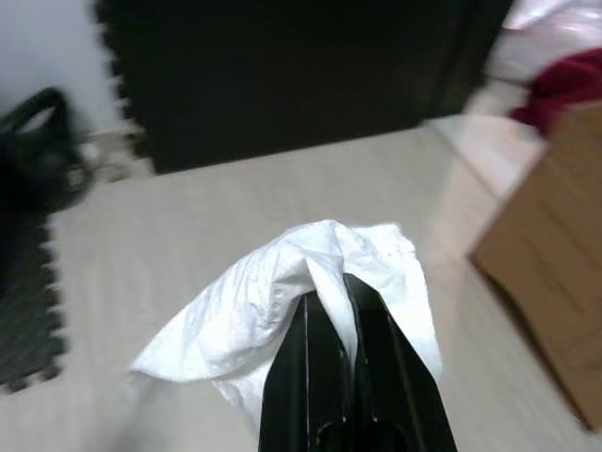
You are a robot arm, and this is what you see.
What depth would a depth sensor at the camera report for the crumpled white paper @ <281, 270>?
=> 0.098 meters
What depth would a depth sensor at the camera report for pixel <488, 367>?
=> 0.804 meters
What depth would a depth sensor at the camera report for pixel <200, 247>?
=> 0.915 meters
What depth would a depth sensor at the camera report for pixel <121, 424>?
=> 0.712 meters
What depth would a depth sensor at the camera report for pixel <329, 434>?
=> 0.066 meters
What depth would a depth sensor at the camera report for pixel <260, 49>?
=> 0.892 meters
